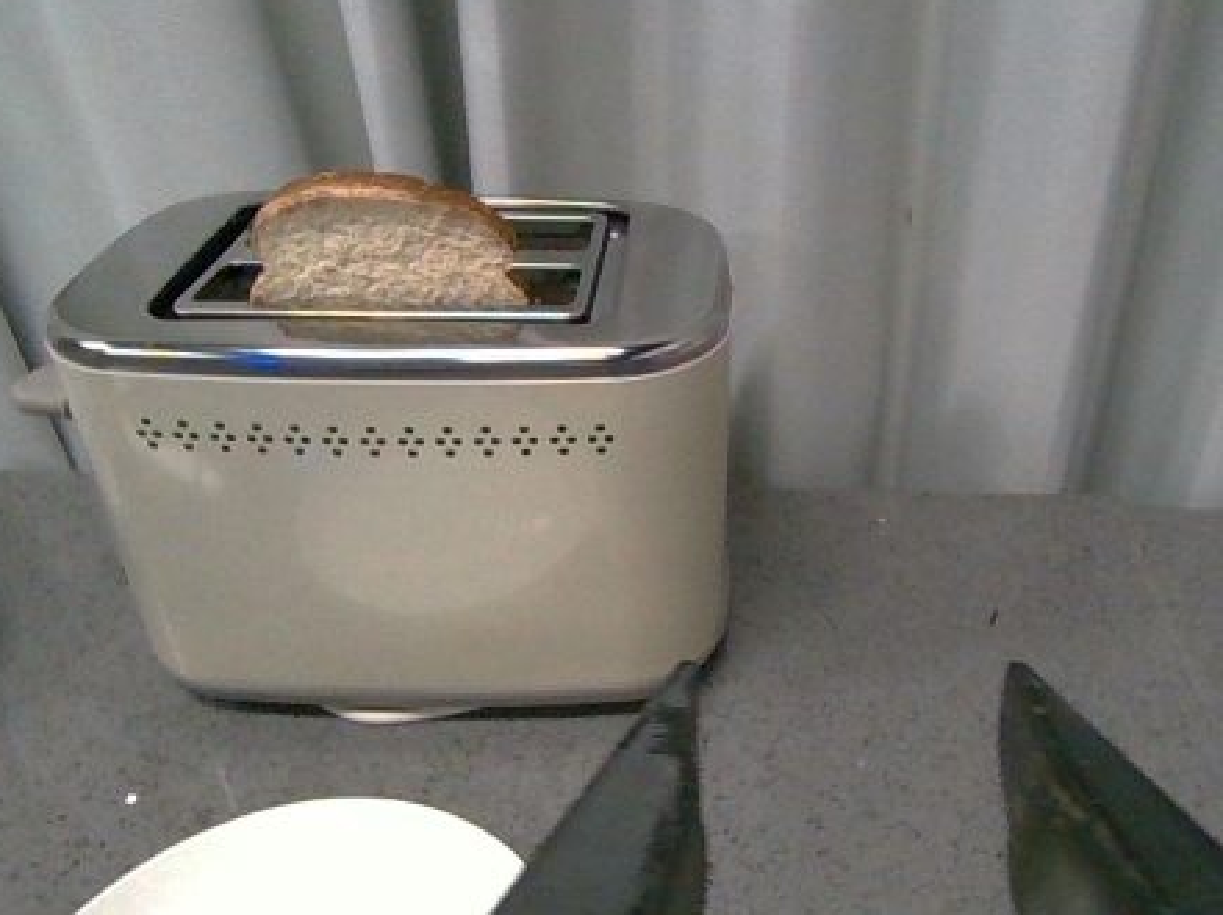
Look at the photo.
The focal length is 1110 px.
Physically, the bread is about 0.098 meters in length.
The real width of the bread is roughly 0.050 meters.
